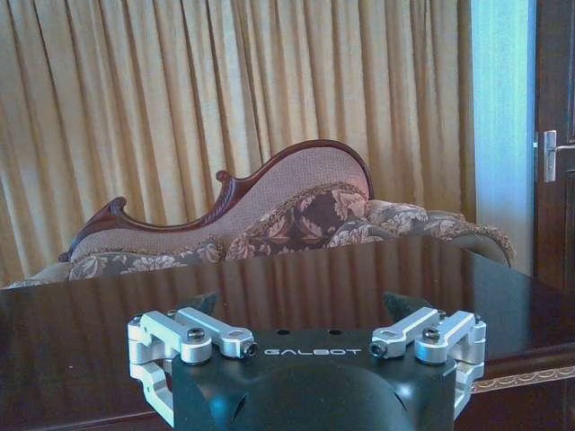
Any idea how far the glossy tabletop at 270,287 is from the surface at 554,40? That's roughly 1.80 m.
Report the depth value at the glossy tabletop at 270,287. Depth: 0.59 m.
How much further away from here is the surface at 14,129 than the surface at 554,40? About 0.68 m further away.
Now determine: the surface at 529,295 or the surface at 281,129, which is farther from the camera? The surface at 281,129, by depth.
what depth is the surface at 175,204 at 2.39 m, roughly.
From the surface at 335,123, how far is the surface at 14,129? About 2.11 m, straight-line.
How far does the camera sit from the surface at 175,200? 2.39 m or so.
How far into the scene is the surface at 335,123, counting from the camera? 2.48 m, roughly.
